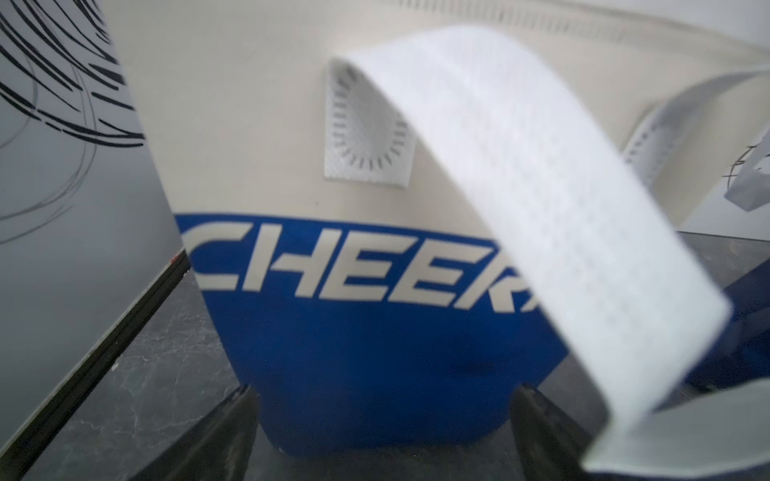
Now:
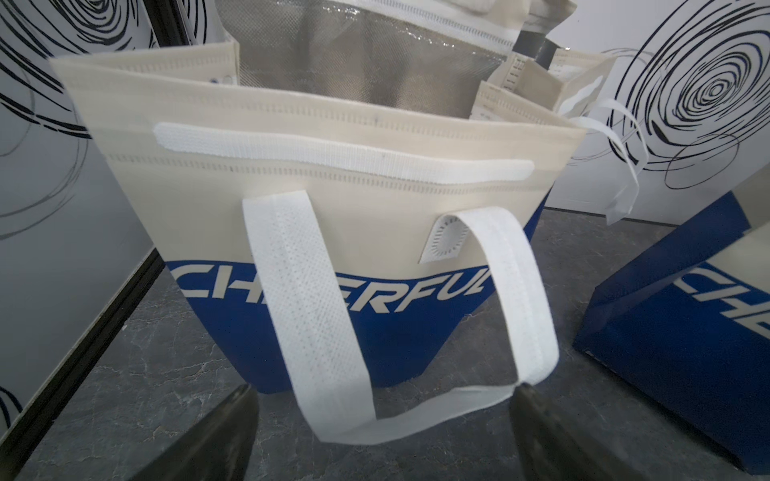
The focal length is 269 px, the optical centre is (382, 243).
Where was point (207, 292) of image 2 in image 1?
[236, 280]
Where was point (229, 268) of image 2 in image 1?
[276, 230]
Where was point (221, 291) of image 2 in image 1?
[258, 277]
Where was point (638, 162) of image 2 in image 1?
hidden
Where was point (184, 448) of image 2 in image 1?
on the gripper
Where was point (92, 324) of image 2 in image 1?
[78, 365]
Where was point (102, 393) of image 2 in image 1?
[73, 461]
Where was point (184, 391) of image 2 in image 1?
hidden
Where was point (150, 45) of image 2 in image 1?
hidden
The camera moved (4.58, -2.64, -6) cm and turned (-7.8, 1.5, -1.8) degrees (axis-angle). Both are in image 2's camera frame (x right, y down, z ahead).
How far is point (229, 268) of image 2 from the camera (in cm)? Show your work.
Match in image 1: (276, 230)
Lens distortion: small
Corrected for the turn = (276, 230) rotated by (7.8, -1.5, 1.8) degrees = (267, 189)
Disparity in y = 189 - 268 = -79 px
Pixels from centre = 189 - 243 = -54 px
Depth = (focal length × move down - pixels from centre × move ahead) / disparity = (269 × (-2.64) - (-54) × (-6)) / (-79) = (-710.16 - 324) / (-79) = -1034.16 / (-79) = 13.1 cm
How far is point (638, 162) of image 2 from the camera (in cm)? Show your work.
Match in image 1: hidden, so can't triangulate
Depth by eye ≈ 55.6 cm
